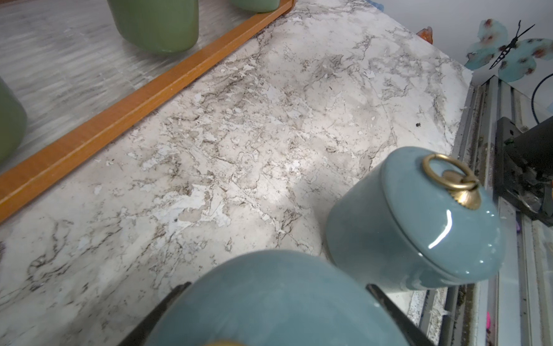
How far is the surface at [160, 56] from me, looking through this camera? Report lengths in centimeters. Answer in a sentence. The surface at [160, 56] lies at roughly 21.0 cm from the camera.
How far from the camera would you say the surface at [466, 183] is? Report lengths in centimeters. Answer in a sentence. The camera sees the surface at [466, 183] at a depth of 10.5 cm.
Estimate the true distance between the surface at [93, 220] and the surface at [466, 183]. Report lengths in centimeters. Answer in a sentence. The distance of the surface at [93, 220] from the surface at [466, 183] is about 21.2 cm.
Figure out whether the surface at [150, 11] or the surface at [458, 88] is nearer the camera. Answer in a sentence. When the surface at [458, 88] and the surface at [150, 11] are compared by distance to the camera, the closer is the surface at [150, 11].
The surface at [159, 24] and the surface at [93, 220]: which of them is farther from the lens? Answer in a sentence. Of the surface at [159, 24] and the surface at [93, 220], the one farther from the camera is the surface at [159, 24].
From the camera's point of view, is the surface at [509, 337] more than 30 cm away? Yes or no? No
